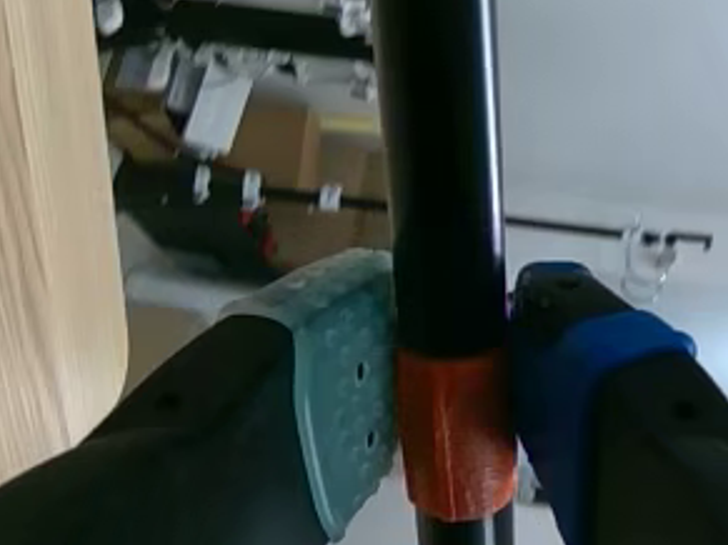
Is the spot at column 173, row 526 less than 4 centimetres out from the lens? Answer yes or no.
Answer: no
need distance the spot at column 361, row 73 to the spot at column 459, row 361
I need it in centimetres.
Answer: 183.9 centimetres
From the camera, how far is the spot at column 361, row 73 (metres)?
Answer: 1.903 metres
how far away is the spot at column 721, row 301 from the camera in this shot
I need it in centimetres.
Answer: 237.8 centimetres
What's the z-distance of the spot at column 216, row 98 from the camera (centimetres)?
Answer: 211.3 centimetres
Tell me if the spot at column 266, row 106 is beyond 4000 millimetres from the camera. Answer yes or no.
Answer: no
